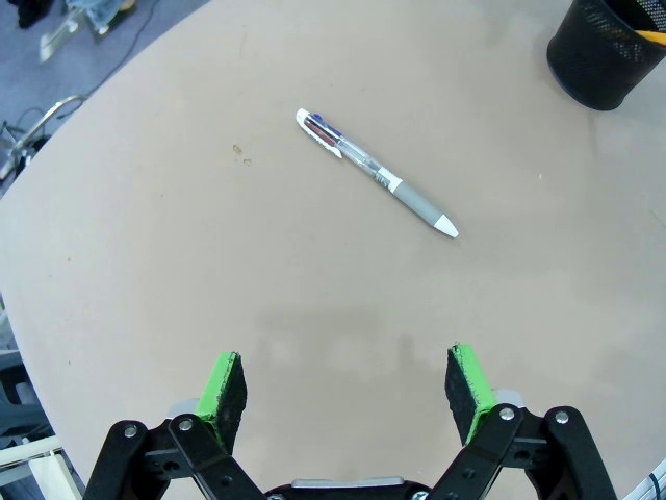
In this image, which is closer: point (70, 151) or the holder at (604, 63)? Reply in plain English.
Between the holder at (604, 63) and point (70, 151), the nearer to the camera turns out to be the holder at (604, 63).
what depth is the pen at (375, 172) at
Reply in plain English.
The camera sees the pen at (375, 172) at a depth of 24.5 cm.
Camera distance of point (196, 444)? Reply in plain English.
Looking through the camera, point (196, 444) is about 8.8 cm away.
Need depth of point (344, 227) from the camera. Reply in plain English.
Point (344, 227) sits 25.2 cm from the camera.
Tell me the distance from the viewpoint to point (405, 309). Reply in plain English.
The z-distance from the camera to point (405, 309) is 24.0 cm.
